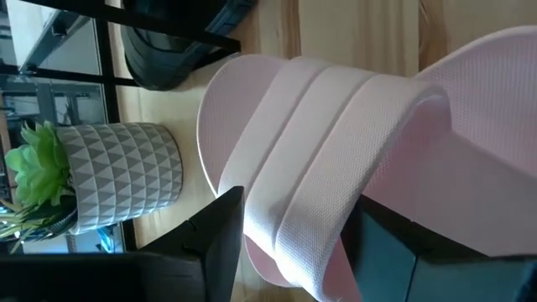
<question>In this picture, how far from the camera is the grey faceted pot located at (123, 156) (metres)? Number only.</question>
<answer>0.308</answer>
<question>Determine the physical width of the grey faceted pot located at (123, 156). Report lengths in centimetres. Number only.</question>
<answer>12.2</answer>
